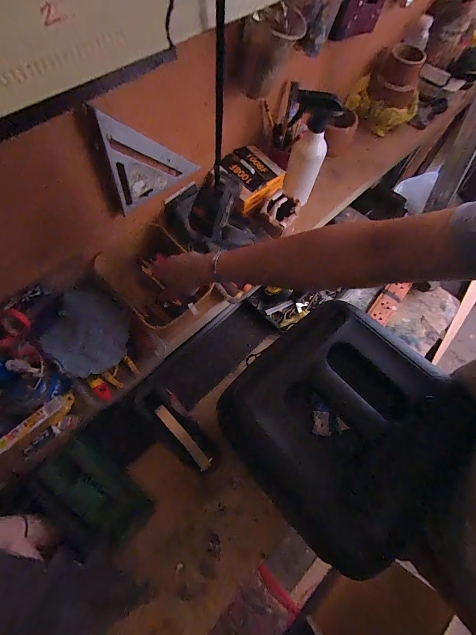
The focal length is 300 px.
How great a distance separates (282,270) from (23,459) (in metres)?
0.483

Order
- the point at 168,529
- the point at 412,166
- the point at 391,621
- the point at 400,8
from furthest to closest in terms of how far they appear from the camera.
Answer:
the point at 412,166
the point at 391,621
the point at 400,8
the point at 168,529

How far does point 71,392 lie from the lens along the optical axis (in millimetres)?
477

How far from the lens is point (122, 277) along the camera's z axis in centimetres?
57.8

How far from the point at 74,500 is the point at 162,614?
251 mm

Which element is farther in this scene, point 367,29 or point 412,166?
point 412,166

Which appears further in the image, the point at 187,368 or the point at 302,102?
the point at 187,368

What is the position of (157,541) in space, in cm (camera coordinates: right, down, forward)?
(-15.1, 41.9, 55.8)

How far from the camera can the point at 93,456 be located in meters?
0.525

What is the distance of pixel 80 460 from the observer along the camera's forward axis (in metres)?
0.514

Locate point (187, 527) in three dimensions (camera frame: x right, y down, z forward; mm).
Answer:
(-98, 407, 578)

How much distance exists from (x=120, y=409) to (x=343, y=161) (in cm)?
76.9

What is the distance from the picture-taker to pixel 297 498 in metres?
0.337

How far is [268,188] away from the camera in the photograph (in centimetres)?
60.6

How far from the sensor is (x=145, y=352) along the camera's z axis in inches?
22.19

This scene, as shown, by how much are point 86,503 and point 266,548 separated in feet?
1.140

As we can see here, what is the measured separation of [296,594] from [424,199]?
1.498 m

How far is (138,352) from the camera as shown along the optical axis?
55.6 centimetres

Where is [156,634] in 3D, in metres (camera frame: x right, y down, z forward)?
(-0.138, 0.537, 0.505)

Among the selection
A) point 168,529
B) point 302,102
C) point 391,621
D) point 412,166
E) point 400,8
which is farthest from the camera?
point 412,166

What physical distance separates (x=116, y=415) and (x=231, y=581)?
0.380 m

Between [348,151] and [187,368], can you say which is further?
[348,151]

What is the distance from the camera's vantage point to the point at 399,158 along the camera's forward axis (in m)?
0.892
